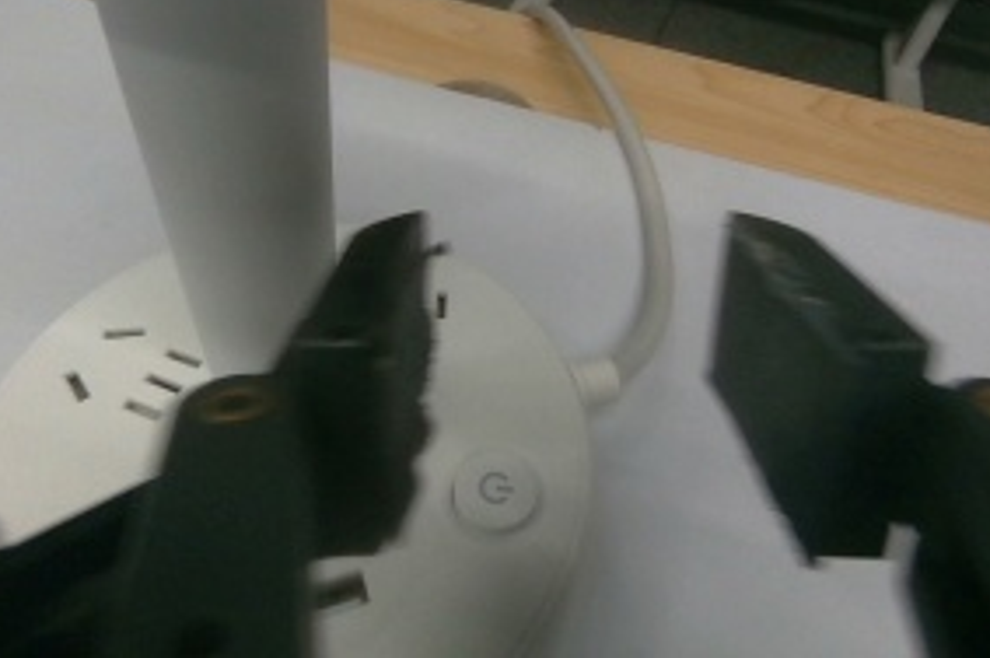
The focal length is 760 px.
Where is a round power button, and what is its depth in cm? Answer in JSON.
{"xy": [495, 491], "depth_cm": 13.9}
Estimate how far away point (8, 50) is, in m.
0.265
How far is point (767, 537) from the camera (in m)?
0.172
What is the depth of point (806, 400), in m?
0.078
